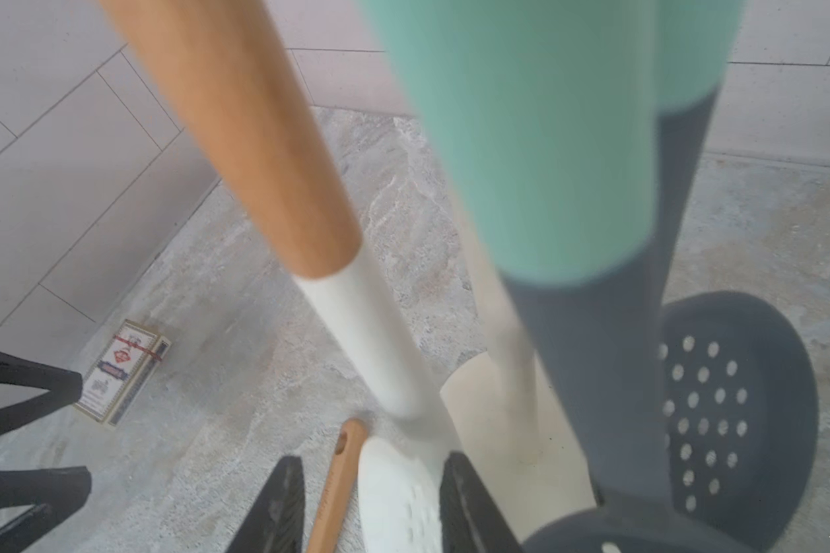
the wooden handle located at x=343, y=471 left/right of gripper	left
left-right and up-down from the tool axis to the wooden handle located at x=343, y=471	left: 2.1 centimetres, down: 21.3 centimetres
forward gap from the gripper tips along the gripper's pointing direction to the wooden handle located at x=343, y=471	15.3 centimetres
